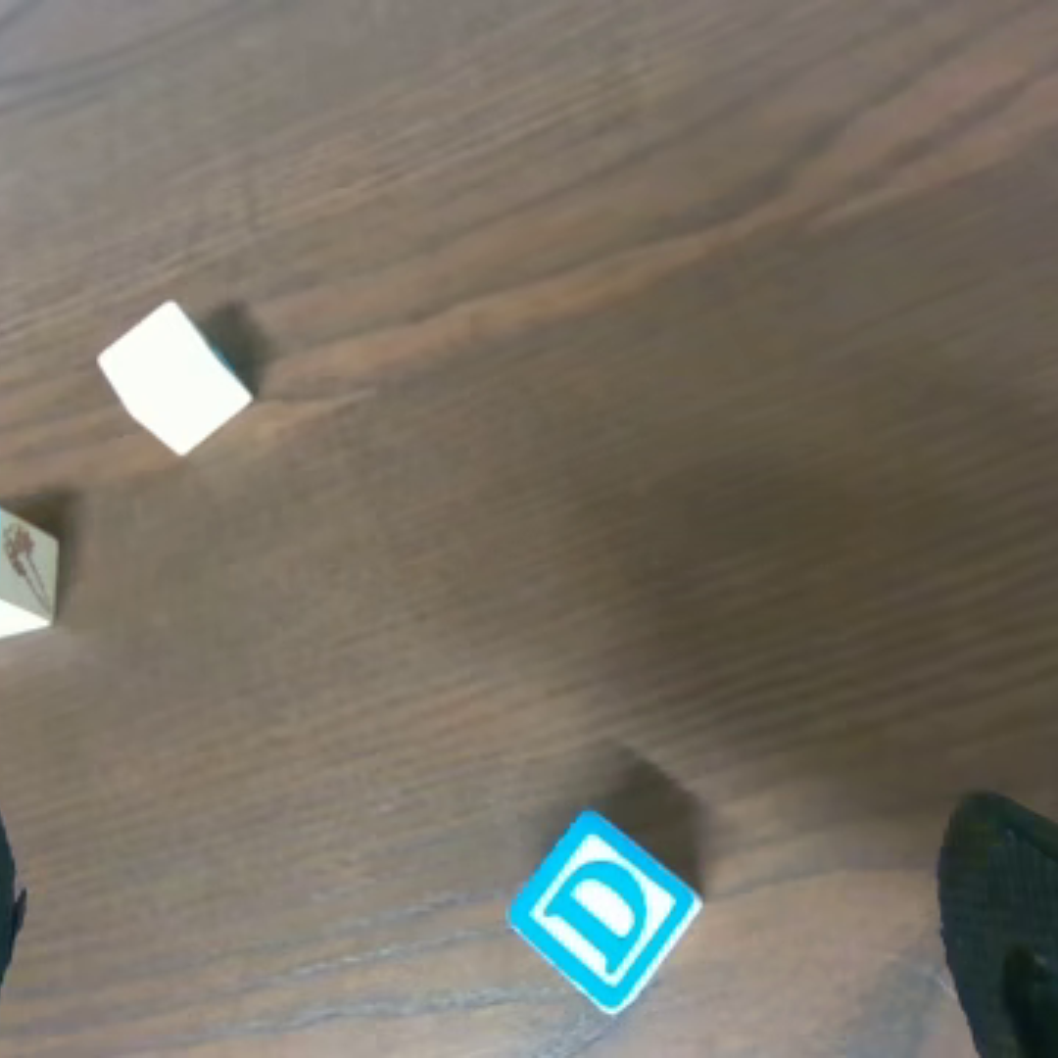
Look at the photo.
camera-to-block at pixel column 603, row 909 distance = 19.9 centimeters
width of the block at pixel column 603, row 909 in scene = 3.0 centimeters
